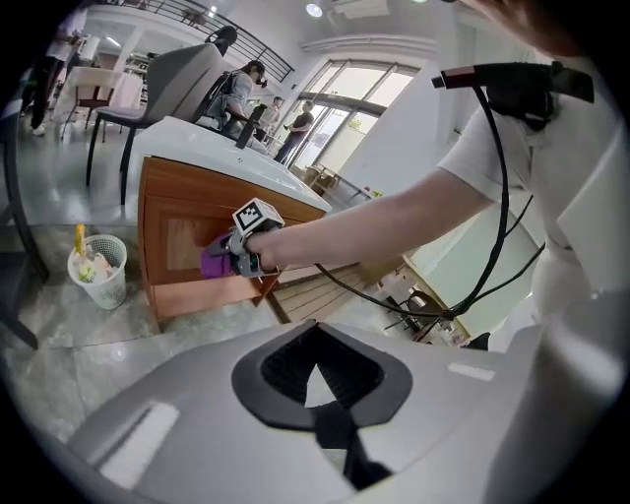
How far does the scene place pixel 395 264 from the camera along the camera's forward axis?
2.181 m

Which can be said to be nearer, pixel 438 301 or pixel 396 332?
pixel 438 301

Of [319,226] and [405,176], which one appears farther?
[405,176]

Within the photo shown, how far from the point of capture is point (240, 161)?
491 mm

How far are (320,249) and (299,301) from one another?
0.897 m

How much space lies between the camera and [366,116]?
2.732 m

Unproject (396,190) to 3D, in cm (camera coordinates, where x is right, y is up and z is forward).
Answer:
(139.7, 101.5, 223.7)

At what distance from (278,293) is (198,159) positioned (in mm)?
925

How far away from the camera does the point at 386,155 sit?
7.464 feet

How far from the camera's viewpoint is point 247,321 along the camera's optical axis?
2.670ft

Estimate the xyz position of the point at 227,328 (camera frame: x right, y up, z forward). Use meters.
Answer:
(-0.481, -0.438, 0.707)

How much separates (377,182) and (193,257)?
280.9cm

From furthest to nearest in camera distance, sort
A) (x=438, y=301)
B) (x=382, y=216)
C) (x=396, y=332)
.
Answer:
1. (x=396, y=332)
2. (x=438, y=301)
3. (x=382, y=216)

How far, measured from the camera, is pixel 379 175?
2376 millimetres

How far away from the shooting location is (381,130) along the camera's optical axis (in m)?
2.272

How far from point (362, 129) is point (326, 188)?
187.3 centimetres

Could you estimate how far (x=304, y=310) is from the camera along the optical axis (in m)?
1.024
